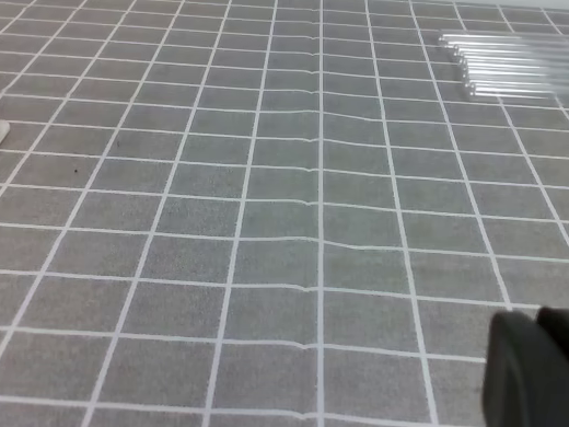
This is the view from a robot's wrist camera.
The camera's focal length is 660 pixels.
Operator: What distance is there between the spot at (82, 378) and the spot at (162, 23)? Report lengths in inches. No need to be exact. Digits only.
Robot: 17
Operator: i need the depth for the spot at (332, 38)
Report lengths in inches. No need to be exact. Digits only.
Robot: 24
Operator: How much distance separates the camera from the spot at (82, 378)? Report lengths in inches. No need to be exact. Digits only.
Robot: 11
Operator: Relative to the camera, is the spot at (313, 46) nearer than the spot at (38, 90)?
Robot: No
Operator: Tell me the distance from the viewpoint to the spot at (401, 159). Report lengths in inches. No need to be exact. Digits only.
Robot: 17
Operator: In this photo, does the spot at (544, 272) lie less than 8.2 inches from the point the shot was taken from?
Robot: No
